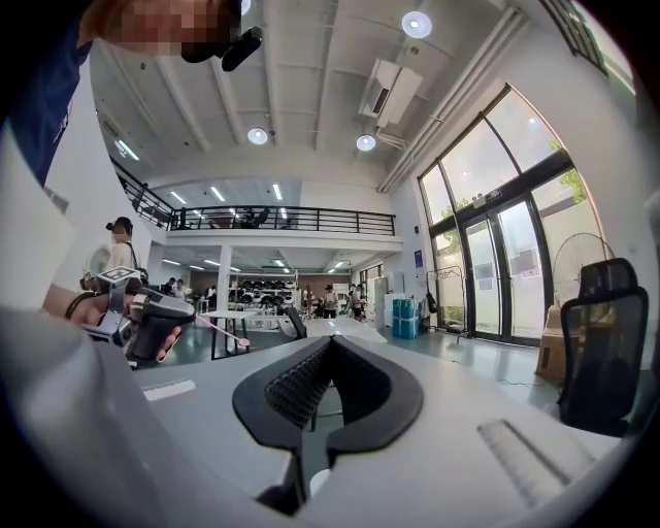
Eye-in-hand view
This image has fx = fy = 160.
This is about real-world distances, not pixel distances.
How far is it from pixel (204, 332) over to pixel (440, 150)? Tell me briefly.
Estimated: 7.85 metres.
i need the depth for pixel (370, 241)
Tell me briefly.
Depth: 4.52 metres.
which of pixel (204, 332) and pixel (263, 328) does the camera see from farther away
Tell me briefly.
Looks like pixel (263, 328).
